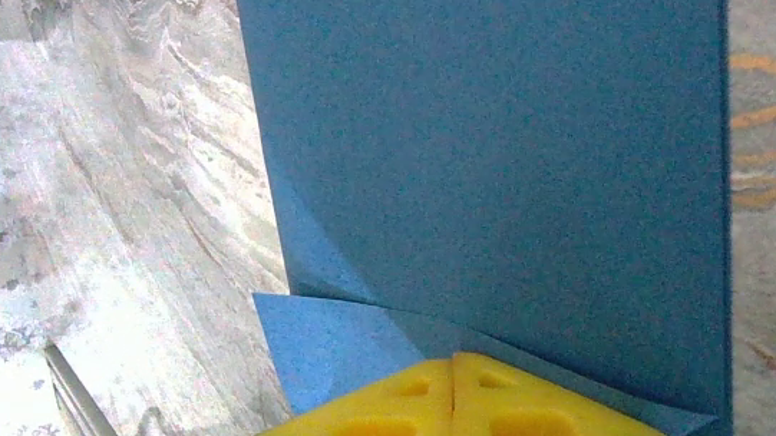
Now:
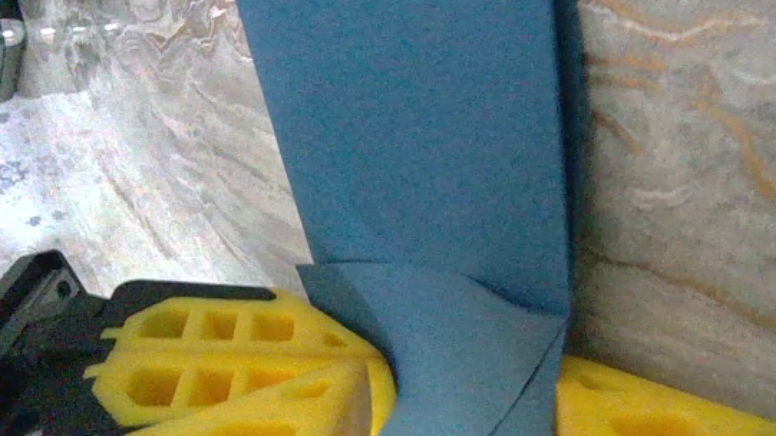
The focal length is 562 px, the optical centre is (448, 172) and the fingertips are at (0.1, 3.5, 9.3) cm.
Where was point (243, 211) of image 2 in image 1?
[221, 204]
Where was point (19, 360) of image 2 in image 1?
out of view
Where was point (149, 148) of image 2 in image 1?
[113, 115]
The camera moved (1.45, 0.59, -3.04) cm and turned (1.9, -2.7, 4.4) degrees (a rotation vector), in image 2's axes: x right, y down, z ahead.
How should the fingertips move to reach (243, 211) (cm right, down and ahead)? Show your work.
In image 1: (221, 204)
Lens distortion: small
Corrected for the turn = (221, 204) rotated by (-1.9, 2.7, -4.4) degrees = (254, 238)
Disparity in y = 238 - 211 = 27 px
Pixels from centre = 238 - 172 = 66 px
Depth = (focal length * move down - pixels from centre * move ahead) / disparity = (562 * 0.59 - 66 * (-3.04)) / 27 = (331.58 - (-200.64)) / 27 = 532.22 / 27 = 19.7 cm
Right of the camera = (x - centre x) * depth / focal length = (243 - 448) * 19.7 / 562 = -7.2 cm
Down from the camera = (y - centre y) * depth / focal length = (211 - 172) * 19.7 / 562 = 1.4 cm
Offset = (right, down, depth) - fingertips = (-7.2, 1.4, 19.7) - (0.1, 3.5, 9.3) = (-7.3, -2.1, 10.4) cm
Would the fingertips close on that exact spot? no
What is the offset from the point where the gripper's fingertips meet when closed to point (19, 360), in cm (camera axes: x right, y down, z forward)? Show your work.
In image 1: out of view, so can't triangulate
Estimated depth: about 12.1 cm
Right of the camera: about -9.4 cm
Down from the camera: about 4.1 cm
Offset = (right, down, depth) - fingertips = (-9.4, 4.1, 12.1) - (0.1, 3.5, 9.3) = (-9.5, 0.6, 2.8) cm
Would the fingertips close on that exact spot? no
